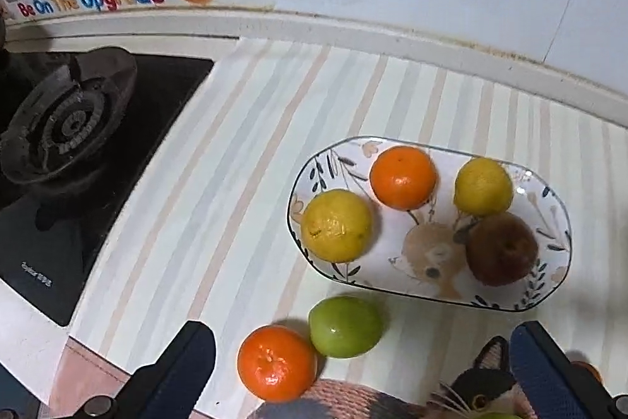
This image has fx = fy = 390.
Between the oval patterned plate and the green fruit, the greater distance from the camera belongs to the oval patterned plate.
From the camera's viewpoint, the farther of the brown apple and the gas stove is the gas stove.
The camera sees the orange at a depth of 275 mm.
